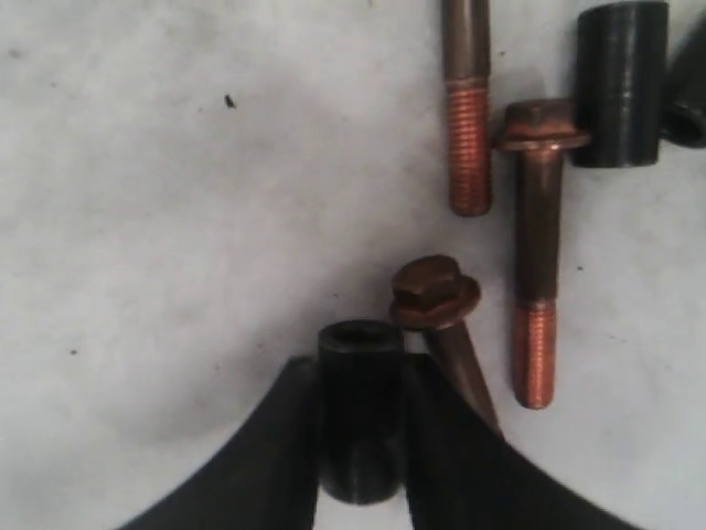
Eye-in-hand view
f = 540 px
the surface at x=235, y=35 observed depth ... 105 mm
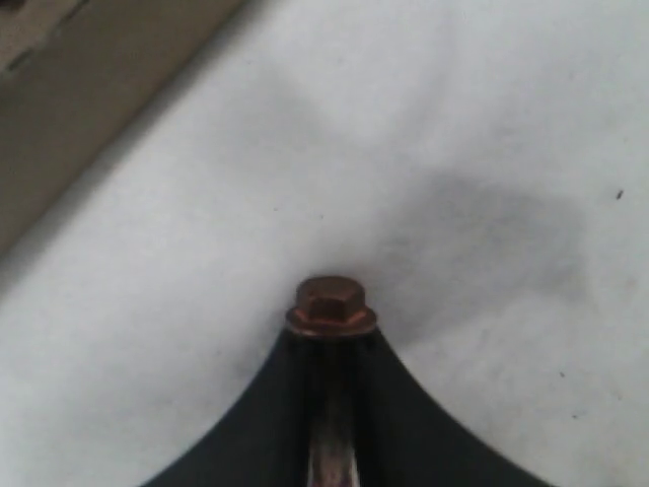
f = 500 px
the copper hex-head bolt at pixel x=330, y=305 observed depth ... 110 mm
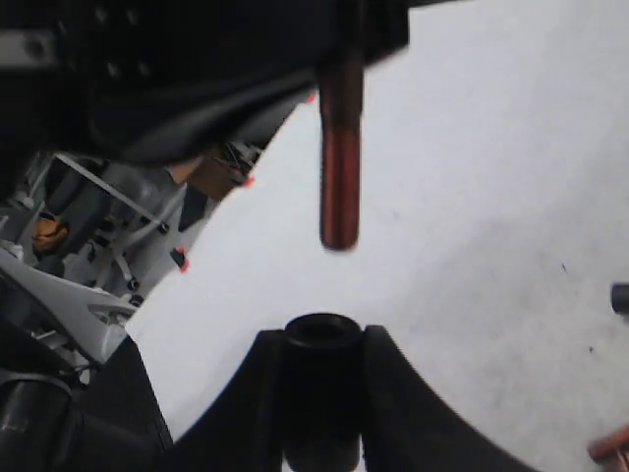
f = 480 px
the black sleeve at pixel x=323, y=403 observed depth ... 109 mm
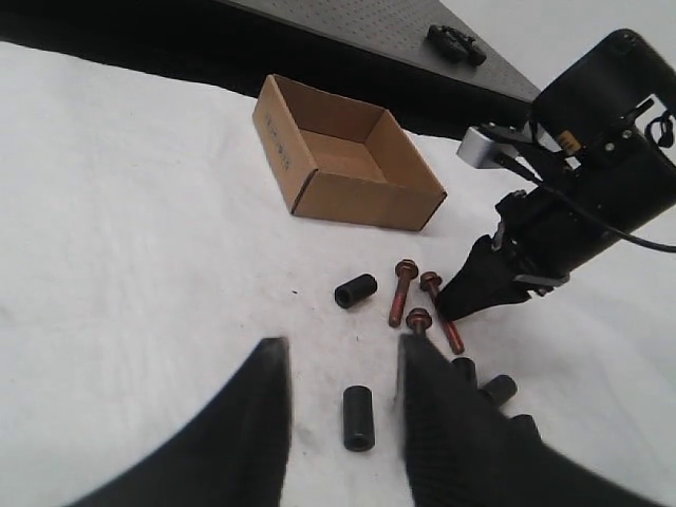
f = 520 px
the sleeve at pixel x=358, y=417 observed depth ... 302 mm
